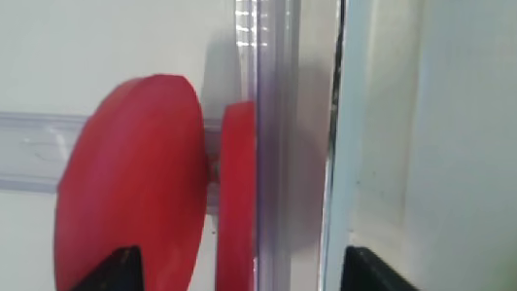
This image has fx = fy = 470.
tool tip to the wider slice at pixel 134,207, in tool frame
Answer: 0.03 m to the left, 0.02 m up, 0.00 m forward.
How far is the thin slice at pixel 236,236 from the end effector fingertips?
Answer: About 0.02 m.
